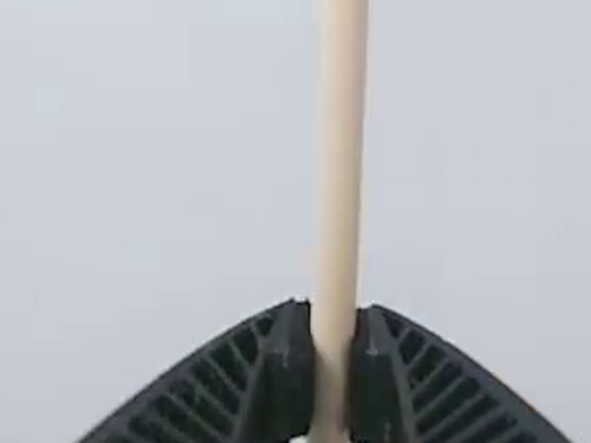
**Depth reading at the spot at pixel (218, 230) in meters? A rough figure will do. Tell me briefly.**
0.37 meters.

**Estimate the camera's range to the spot at pixel (425, 240). In meters, please. A rough figure will do. Tell me briefly.**
Looks like 0.34 meters.

**How far does the camera sit from the spot at pixel (301, 76) in meters? A rough figure will do. Answer in a sentence.**
The spot at pixel (301, 76) sits about 0.33 meters away.

**What's the distance from my viewpoint to the spot at pixel (208, 404) in meters? A rough figure will do. Tell me briefly.**
Around 0.10 meters.

**How far away from the viewer does the spot at pixel (503, 159) sit in meters? A rough figure will do. Tell me briefly.**
Maybe 0.32 meters.

**Give me the range from the camera to the spot at pixel (437, 238). In meters, please. A rough figure will do. Tell me briefly.**
Maybe 0.34 meters.

**Give me the range from the camera to the spot at pixel (477, 99). In meters, please. A rough figure will do. Tell me briefly.**
Roughly 0.31 meters from the viewpoint.

**what is distance between the spot at pixel (477, 99) and the spot at pixel (208, 404)
In meters, please. A rough figure will do. Tell me briefly.**
About 0.23 meters, straight-line.

